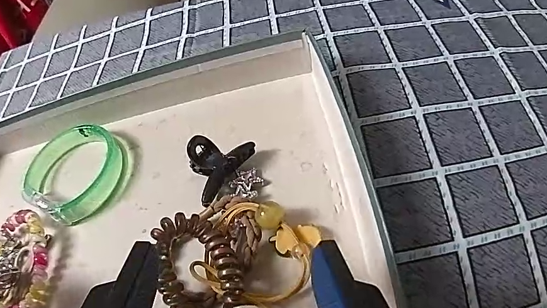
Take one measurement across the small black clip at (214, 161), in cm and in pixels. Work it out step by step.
True size: about 3.0 cm
Edge pixels: (189, 140), (232, 177)
Size in the image = sqrt((232 - 189)^2 + (177 - 140)^2) = 57 px
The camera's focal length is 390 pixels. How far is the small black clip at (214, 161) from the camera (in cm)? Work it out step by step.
Distance from the camera = focal length * true size / size in the image = 390 * 3.0 / 57 = 20.5 cm
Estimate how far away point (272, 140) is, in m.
0.226
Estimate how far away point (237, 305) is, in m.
0.164
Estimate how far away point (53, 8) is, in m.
0.575
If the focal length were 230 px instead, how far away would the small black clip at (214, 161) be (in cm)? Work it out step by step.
Distance from the camera = focal length * true size / size in the image = 230 * 3.0 / 57 = 12.1 cm
